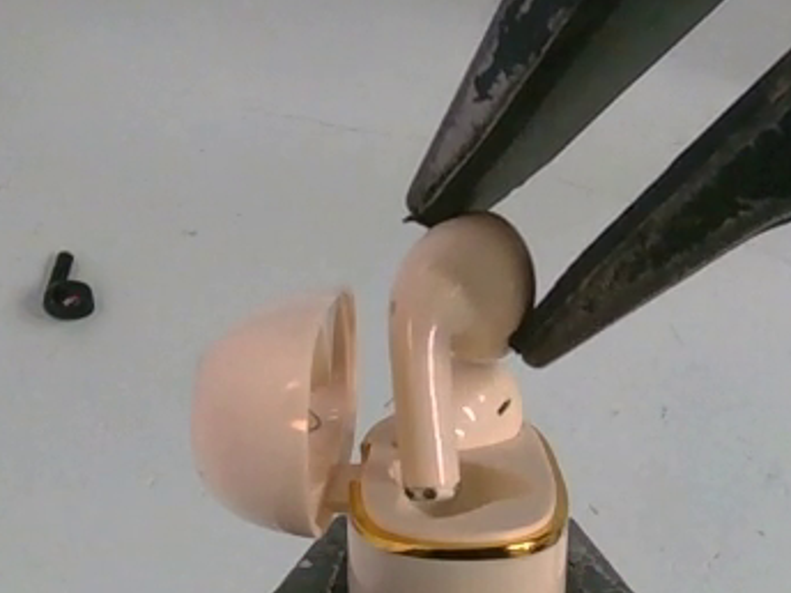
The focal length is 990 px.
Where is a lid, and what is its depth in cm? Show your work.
Location: (274, 412)
Edge pixels: (273, 306), (273, 527)
Span in pixels = 527 − 306 = 221 px
Actual span ≈ 2.2 cm
Depth = focal length × actual span ÷ span in pixels = 990 × 2.2 ÷ 221 = 9.9 cm
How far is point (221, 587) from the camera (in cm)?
33.6
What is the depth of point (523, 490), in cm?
10.4
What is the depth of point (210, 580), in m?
0.336
